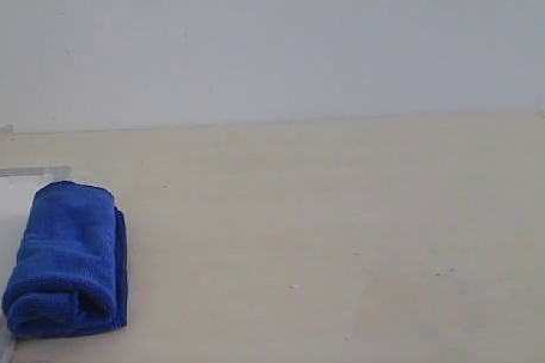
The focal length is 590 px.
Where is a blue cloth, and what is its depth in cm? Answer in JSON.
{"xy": [67, 284], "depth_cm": 37.4}
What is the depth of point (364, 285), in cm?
41.6
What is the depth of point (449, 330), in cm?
37.6
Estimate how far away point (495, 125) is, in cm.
61.4
